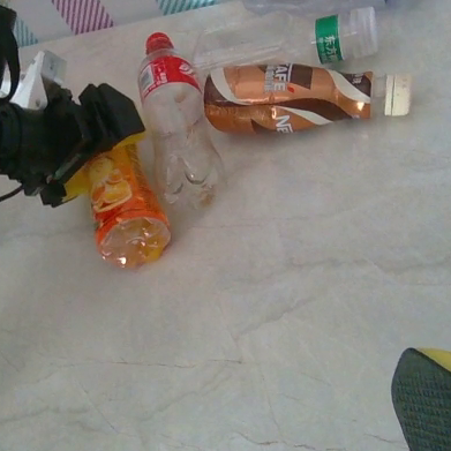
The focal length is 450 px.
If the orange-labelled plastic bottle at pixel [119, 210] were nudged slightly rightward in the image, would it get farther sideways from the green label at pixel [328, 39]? no
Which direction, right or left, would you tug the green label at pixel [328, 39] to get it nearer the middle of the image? left
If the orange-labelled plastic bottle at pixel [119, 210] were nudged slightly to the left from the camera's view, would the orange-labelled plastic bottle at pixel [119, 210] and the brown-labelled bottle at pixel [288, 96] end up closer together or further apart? further apart
